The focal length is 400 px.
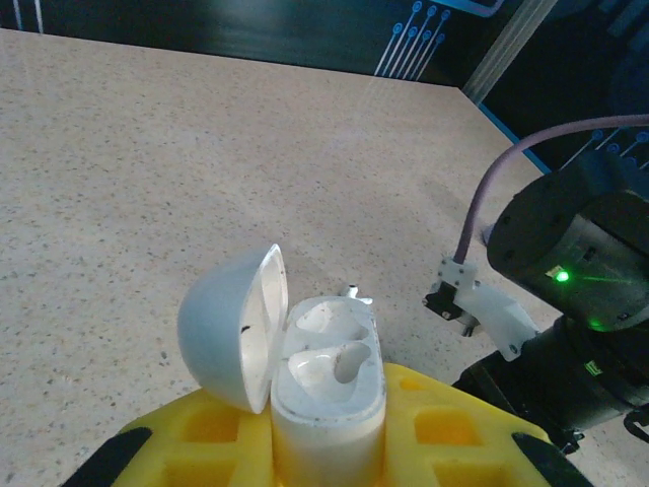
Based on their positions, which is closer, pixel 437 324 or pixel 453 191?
pixel 437 324

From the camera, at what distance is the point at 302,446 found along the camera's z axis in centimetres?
6.2

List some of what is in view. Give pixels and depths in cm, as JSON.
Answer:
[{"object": "charging case", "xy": [327, 401], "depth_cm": 6.6}]

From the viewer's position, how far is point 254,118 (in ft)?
1.59

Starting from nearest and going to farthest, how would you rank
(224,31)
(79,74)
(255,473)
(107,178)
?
(255,473) → (107,178) → (79,74) → (224,31)

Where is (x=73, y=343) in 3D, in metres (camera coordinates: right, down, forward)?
(-0.161, 0.065, 0.251)

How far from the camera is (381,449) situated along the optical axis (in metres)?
0.07

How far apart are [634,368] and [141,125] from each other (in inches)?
17.35

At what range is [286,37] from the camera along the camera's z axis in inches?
22.81

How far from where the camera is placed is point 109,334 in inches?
10.35

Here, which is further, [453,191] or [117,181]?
[453,191]

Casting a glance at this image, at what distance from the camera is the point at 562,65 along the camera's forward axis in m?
0.73

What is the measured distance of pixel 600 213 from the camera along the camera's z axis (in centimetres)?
15.9

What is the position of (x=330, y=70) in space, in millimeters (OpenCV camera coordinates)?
(9, -287, 656)

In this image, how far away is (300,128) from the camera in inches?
20.08

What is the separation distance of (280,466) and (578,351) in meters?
0.21

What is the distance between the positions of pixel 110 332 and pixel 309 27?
51.3cm
